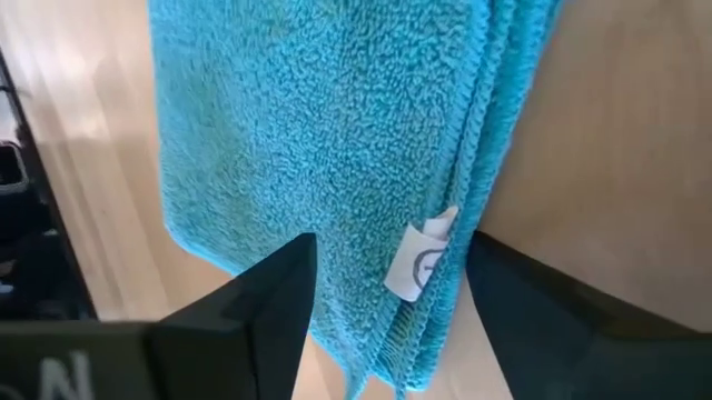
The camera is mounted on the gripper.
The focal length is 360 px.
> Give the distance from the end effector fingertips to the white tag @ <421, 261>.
1.8 centimeters.
